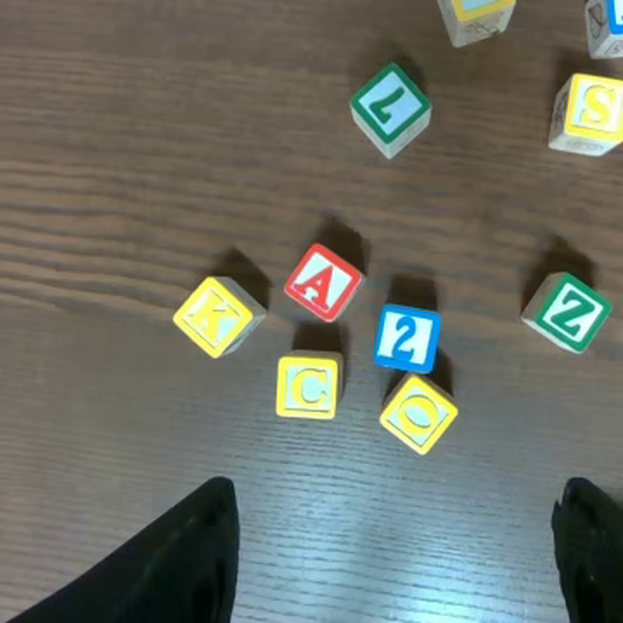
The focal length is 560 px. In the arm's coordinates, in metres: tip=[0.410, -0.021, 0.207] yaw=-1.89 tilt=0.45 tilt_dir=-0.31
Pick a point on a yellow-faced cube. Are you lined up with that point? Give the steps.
Yellow-faced cube: pixel (419, 412)
Where the gripper would land: (390, 370)
Error right in the image ≈ 0.015 m
Error up in the image ≈ -0.017 m
Image right, in the arm's axes = (cos(yaw), sin(yaw)) = (cos(-1.89), sin(-1.89)) = (-0.314, -0.949)
Image up, in the arm's axes = (-sin(yaw), cos(yaw)) = (0.949, -0.314)
Move = error right · image right + error up · image up = 0.015 · (-0.314, -0.949) + (-0.017) · (0.949, -0.314) = (-0.021, -0.009) m
Target = tip + move = (0.410, -0.021) + (-0.021, -0.009) = (0.389, -0.030) m
Distance to move = √((-0.021)² + (-0.009)²) = 0.023 m
Lined up (within 0.02 m)? 0.023 ≥ 0.02, so no
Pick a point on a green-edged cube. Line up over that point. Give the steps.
Green-edged cube: pixel (566, 312)
Where the gripper would land: (390, 370)
Error right in the image ≈ 0.086 m
Error up in the image ≈ 0.033 m
Image right, in the arm's axes = (cos(yaw), sin(yaw)) = (cos(-1.89), sin(-1.89)) = (-0.314, -0.949)
Image up, in the arm's axes = (-sin(yaw), cos(yaw)) = (0.949, -0.314)
Move = error right · image right + error up · image up = 0.086 · (-0.314, -0.949) + 0.033 · (0.949, -0.314) = (0.004, -0.092) m
Target = tip + move = (0.410, -0.021) + (0.004, -0.092) = (0.414, -0.113) m
Distance to move = √(0.004² + (-0.092)²) = 0.092 m
Already lined up (within 0.02 m)? 0.092 ≥ 0.02, so no
